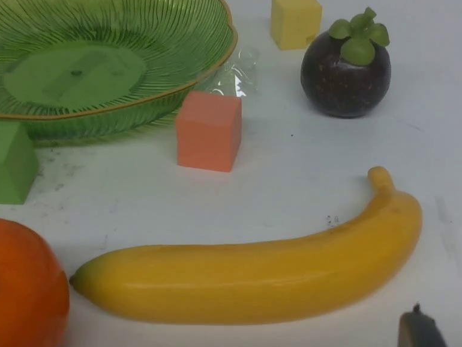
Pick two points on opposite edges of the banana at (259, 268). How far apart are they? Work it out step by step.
Actual size ≈ 16.8 cm
Edges: (116, 314), (422, 217)
Size in the image = √((422 − 116)² + (314 − 217)²) = 321 px
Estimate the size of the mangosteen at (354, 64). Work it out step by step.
Actual size ≈ 6.8 cm
Edges: (311, 101), (388, 36)
Size in the image = √((388 − 311)² + (101 − 36)²) = 101 px
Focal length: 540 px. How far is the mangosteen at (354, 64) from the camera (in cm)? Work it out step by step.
Distance from the camera = focal length × actual size ÷ size in the image = 540 × 6.8 ÷ 101 = 36.4 cm
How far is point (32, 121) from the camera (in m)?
0.332
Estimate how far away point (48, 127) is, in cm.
34.1
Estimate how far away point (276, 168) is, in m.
0.363
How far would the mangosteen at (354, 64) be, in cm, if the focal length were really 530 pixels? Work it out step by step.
Distance from the camera = focal length × actual size ÷ size in the image = 530 × 6.8 ÷ 101 = 35.7 cm
